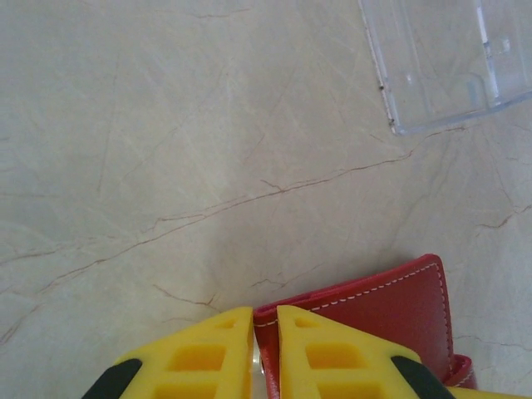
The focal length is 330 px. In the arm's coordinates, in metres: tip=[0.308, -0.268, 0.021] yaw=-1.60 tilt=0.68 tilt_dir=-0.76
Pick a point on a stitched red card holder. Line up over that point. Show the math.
Stitched red card holder: pixel (400, 305)
Spot straight below the gripper: (263, 323)
Offset right in the picture ~ 0.049 m
Offset up in the picture ~ -0.001 m
Picture right, in the arm's axes = (cos(yaw), sin(yaw)) = (cos(-1.60), sin(-1.60)) = (-0.029, -1.000)
Picture up, in the arm's axes = (-sin(yaw), cos(yaw)) = (1.000, -0.029)
Move = offset right * picture right + offset up * picture up = 0.049 * (-0.029, -1.000) + (-0.001) * (1.000, -0.029) = (-0.002, -0.049) m
Target = tip + move = (0.308, -0.268) + (-0.002, -0.049) = (0.306, -0.317) m
Length of the move = sqrt((-0.002)**2 + (-0.049)**2) = 0.049 m
Lined up before moving (within 0.02 m)? 0.049 >= 0.02, so no
